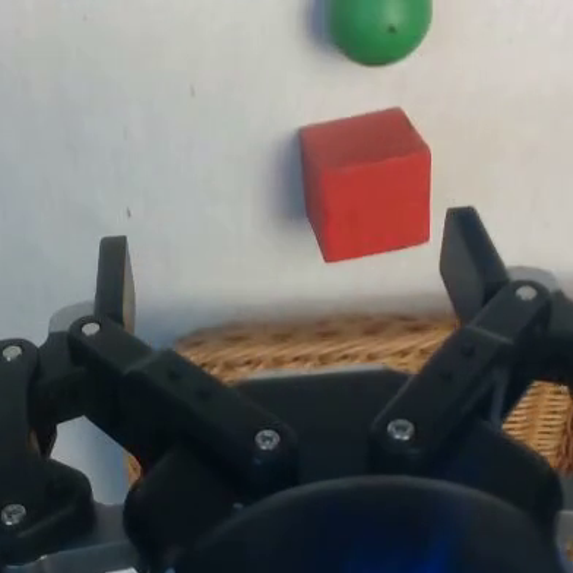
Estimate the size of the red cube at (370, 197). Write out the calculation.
Actual span ~ 6.7 cm
Edge pixels: (356, 116), (381, 254)
Apparent span = sqrt((381 - 356)**2 + (254 - 116)**2) = 140 px
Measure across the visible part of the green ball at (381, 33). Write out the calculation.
Actual span ~ 4.1 cm
Edge pixels: (326, 33), (427, 33)
Apparent span = 427 - 326 = 101 px
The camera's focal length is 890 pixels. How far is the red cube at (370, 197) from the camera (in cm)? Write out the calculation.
Distance from the camera = focal length * actual span / apparent span = 890 * 6.7 / 140 = 42.6 cm
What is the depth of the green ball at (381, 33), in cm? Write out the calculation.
Distance from the camera = focal length * actual span / apparent span = 890 * 4.1 / 101 = 36.1 cm
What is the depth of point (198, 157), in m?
0.438
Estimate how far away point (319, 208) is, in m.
0.414
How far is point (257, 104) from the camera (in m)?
0.424
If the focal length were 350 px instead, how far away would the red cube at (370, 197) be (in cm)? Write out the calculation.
Distance from the camera = focal length * actual span / apparent span = 350 * 6.7 / 140 = 16.8 cm
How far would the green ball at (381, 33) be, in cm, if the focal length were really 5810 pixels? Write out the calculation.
Distance from the camera = focal length * actual span / apparent span = 5810 * 4.1 / 101 = 235.9 cm
